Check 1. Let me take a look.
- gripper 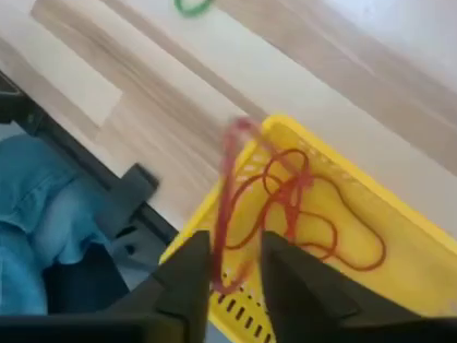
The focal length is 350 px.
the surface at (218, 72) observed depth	0.245 m.
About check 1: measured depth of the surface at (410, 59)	0.215 m.
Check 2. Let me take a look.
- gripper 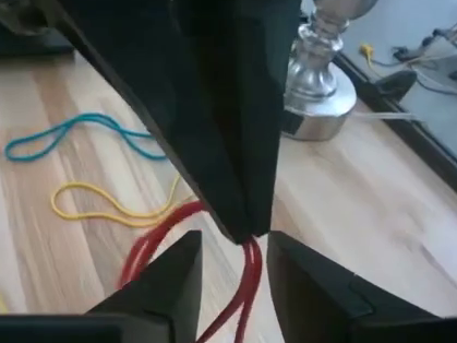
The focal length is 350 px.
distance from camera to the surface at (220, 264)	0.251 m.
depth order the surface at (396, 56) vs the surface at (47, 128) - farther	The surface at (396, 56).
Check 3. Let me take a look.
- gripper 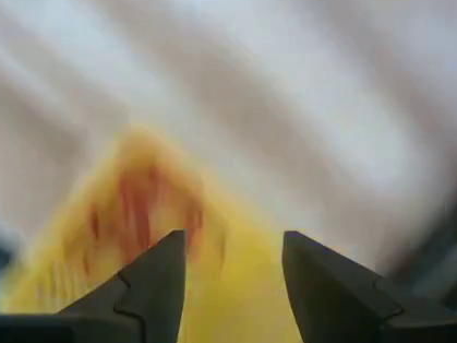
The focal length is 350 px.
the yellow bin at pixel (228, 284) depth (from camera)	0.251 m.
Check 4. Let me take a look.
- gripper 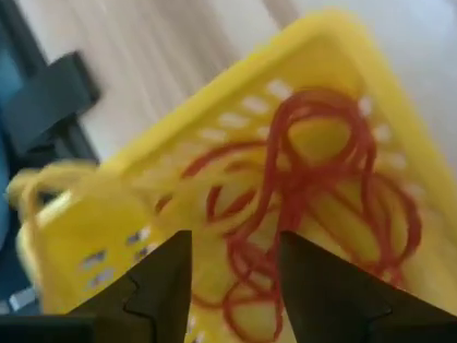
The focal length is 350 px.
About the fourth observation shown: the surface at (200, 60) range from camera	0.140 m.
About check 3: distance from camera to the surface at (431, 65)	0.257 m.
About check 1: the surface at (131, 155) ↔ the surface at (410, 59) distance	0.194 m.
